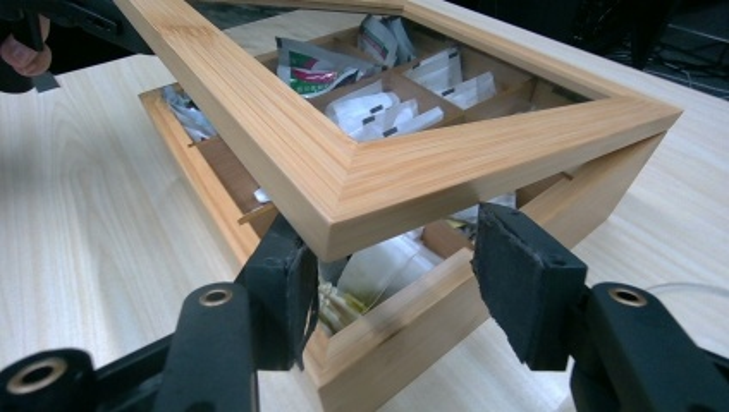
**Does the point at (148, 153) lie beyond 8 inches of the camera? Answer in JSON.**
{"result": true}

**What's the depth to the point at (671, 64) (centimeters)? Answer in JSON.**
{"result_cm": 174.4}

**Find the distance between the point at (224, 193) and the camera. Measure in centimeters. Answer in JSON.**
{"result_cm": 17.7}

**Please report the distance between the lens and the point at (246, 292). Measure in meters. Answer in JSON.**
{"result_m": 0.067}

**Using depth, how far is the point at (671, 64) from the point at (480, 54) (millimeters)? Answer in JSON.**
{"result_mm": 2076}

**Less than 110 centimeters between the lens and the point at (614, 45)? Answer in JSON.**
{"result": false}

